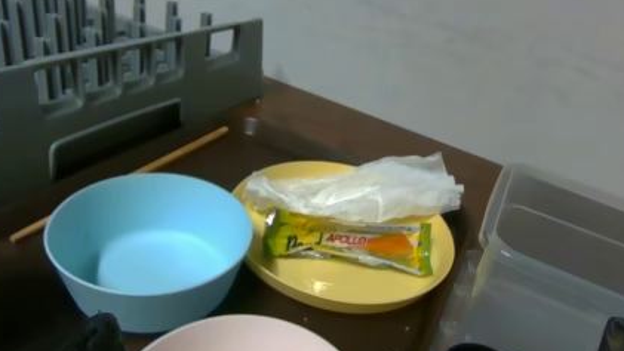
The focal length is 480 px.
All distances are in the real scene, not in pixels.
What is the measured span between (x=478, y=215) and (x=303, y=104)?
279 mm

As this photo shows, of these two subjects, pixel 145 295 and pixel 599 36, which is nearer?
pixel 145 295

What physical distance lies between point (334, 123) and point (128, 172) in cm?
26.3

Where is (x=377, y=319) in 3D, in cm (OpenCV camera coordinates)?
(4.5, 9.9, 32.8)

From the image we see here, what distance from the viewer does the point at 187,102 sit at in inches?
20.49

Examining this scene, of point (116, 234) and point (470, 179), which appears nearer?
point (116, 234)

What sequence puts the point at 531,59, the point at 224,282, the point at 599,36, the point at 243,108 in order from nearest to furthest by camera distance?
the point at 224,282 < the point at 599,36 < the point at 531,59 < the point at 243,108

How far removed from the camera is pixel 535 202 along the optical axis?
35.6 cm

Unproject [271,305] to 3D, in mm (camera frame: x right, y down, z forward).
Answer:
(-26, 88, 326)

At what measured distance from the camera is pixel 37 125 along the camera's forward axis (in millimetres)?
379

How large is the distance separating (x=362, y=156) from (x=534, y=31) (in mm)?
236

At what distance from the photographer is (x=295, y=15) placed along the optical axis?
0.651m

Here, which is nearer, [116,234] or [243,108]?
[116,234]

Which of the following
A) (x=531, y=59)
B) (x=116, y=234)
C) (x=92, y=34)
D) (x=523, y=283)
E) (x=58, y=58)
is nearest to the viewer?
(x=523, y=283)

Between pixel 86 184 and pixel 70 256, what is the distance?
120 millimetres

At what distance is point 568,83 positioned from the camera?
518mm

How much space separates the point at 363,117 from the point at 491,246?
0.398 m

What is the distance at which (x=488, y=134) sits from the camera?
1.917 ft

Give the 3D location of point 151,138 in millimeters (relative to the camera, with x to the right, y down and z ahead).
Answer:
(-157, -36, 492)

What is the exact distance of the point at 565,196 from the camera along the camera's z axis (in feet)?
1.135

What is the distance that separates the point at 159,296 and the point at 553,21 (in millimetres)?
480

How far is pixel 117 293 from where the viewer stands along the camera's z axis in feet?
0.838

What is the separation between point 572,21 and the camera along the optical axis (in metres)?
0.494
